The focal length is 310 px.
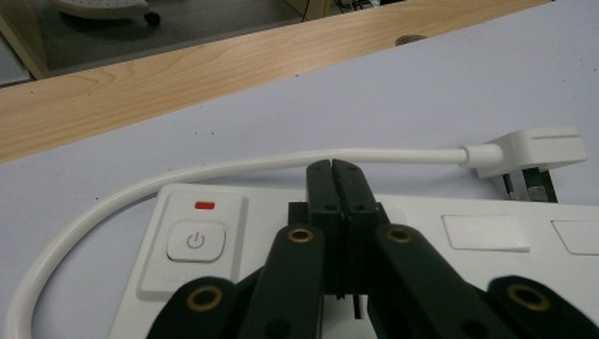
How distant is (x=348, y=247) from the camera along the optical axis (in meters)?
0.075

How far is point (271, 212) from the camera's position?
0.109m

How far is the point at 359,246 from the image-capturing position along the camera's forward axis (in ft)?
0.248

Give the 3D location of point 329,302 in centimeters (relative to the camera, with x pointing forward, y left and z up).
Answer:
(7.9, -0.8, -3.5)

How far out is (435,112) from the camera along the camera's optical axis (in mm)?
192

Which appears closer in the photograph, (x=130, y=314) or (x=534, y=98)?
(x=130, y=314)

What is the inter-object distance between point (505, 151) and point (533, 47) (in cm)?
18.4

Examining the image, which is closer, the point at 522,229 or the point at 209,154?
the point at 522,229

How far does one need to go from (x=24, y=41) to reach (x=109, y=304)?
4.374 feet

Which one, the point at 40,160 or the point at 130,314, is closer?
the point at 130,314

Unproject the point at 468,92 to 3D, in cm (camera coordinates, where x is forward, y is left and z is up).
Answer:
(20.8, -11.6, 5.2)

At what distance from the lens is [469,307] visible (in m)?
0.050

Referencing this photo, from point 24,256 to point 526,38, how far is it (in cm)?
37.0

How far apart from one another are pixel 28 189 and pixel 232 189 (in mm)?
99

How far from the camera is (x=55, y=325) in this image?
10.4cm

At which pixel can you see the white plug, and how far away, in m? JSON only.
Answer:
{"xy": [531, 151], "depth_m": 0.130}

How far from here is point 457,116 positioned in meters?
0.191

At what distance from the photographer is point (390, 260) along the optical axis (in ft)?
0.204

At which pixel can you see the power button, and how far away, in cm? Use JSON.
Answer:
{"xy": [195, 240], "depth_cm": 9.9}
